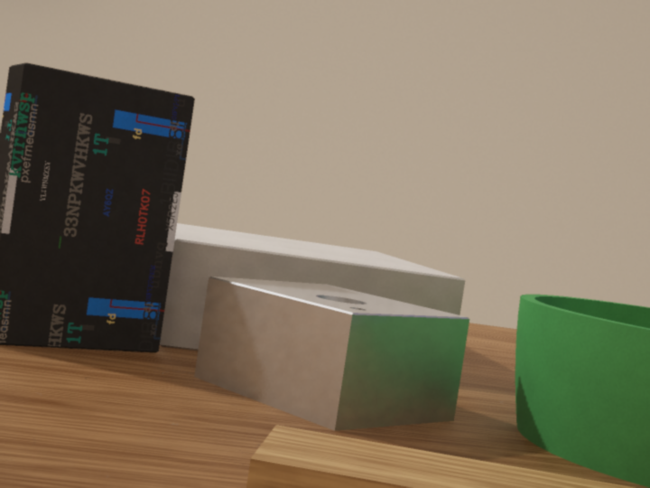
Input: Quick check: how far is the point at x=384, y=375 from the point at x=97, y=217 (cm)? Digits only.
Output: 12.4
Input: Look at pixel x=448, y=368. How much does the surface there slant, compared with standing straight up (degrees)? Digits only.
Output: 0
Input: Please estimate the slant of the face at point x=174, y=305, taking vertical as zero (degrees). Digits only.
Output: 0
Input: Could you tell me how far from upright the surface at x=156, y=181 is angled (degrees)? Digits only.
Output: 0
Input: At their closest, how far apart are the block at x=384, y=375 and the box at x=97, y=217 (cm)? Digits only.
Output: 3.8
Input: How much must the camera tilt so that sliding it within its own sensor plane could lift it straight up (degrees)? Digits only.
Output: 2
